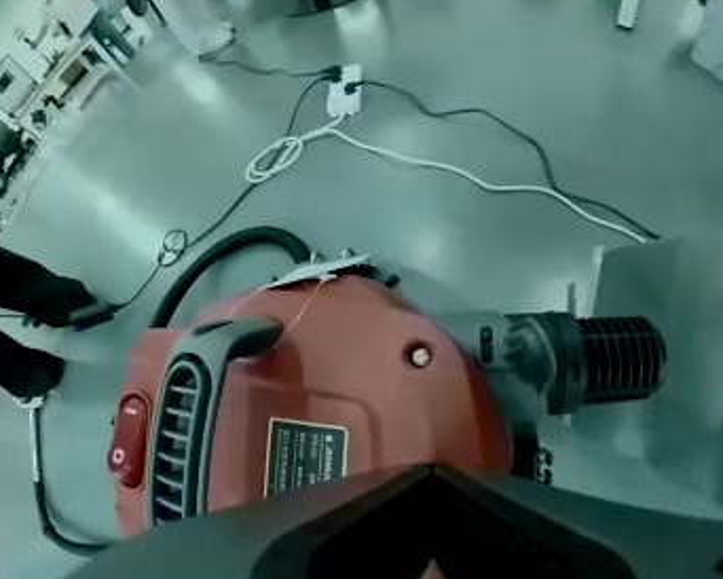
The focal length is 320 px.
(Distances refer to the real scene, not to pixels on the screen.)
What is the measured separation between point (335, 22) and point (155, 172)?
37.14 inches

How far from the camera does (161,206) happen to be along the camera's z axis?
1.019 metres

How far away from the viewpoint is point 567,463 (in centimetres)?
37.6

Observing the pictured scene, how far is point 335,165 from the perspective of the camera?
31.68 inches

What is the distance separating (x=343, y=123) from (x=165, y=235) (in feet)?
2.035

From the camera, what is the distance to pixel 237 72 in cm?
124.0

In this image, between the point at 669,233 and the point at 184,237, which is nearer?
the point at 669,233

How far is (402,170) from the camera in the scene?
0.733 meters

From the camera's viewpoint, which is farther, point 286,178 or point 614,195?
point 286,178

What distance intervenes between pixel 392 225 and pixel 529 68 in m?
0.674

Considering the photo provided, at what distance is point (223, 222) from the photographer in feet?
2.826

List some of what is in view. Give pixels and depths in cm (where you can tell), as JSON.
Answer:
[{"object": "floor", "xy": [449, 227], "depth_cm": 63.8}, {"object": "red vacuum cleaner", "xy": [309, 430]}]

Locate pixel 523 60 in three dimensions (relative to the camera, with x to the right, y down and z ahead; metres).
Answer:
(0.459, -0.722, 0.789)

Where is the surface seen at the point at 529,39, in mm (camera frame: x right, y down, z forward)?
(514, -860, 828)

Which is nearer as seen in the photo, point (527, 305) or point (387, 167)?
point (527, 305)

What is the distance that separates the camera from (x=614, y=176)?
56.7 cm

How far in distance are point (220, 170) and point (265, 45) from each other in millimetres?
797

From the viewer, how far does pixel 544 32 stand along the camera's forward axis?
82.8cm
